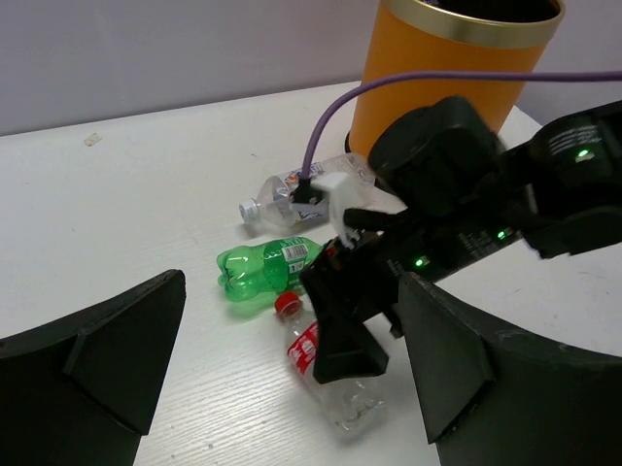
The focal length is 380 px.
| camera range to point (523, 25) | 40 cm |
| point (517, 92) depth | 50 cm |
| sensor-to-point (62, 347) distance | 8 cm |
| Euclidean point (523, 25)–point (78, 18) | 58 cm |
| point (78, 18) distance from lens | 54 cm |
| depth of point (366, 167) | 56 cm |
